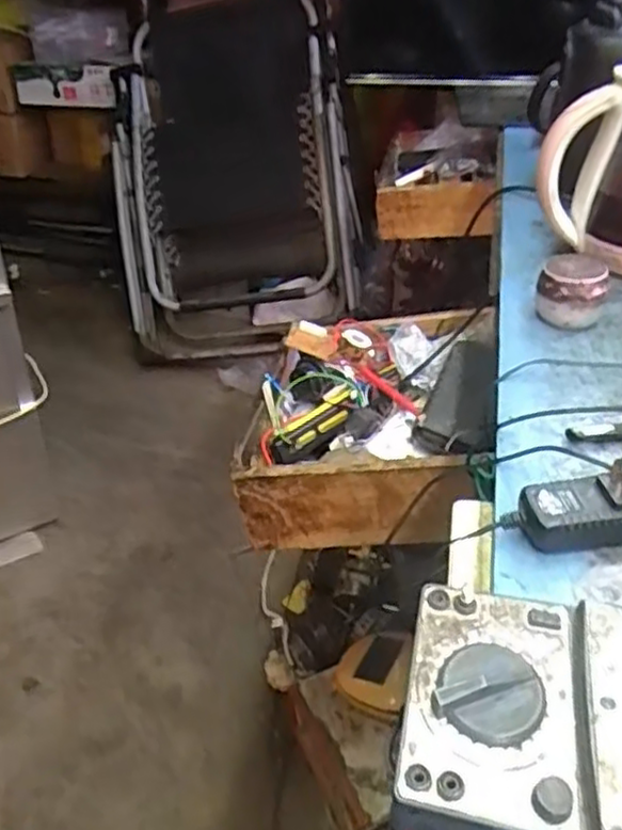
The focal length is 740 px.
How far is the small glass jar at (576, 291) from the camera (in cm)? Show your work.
Opposite edges: (572, 253), (572, 330)
Physical size ≈ 7.0 cm
Apparent size = 330 - 253 = 77 px
Distance from the camera = focal length * physical size / apparent size = 740 * 7.0 / 77 = 67.3 cm
